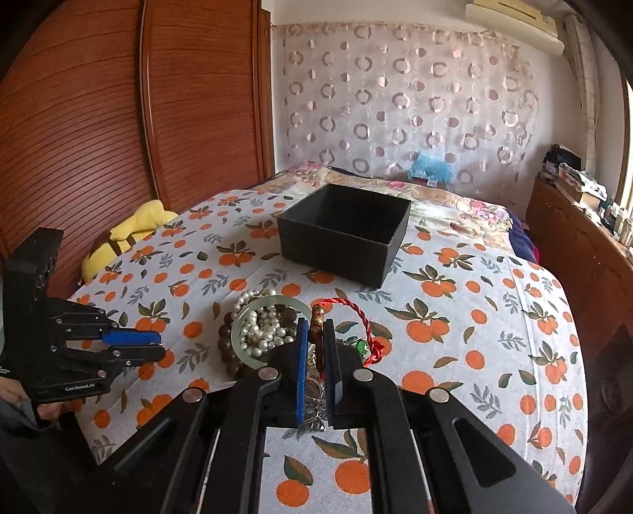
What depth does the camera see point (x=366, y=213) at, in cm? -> 33.7
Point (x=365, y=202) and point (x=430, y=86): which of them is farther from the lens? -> point (x=430, y=86)
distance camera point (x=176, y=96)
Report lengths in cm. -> 69.5
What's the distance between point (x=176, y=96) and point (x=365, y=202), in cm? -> 95.3
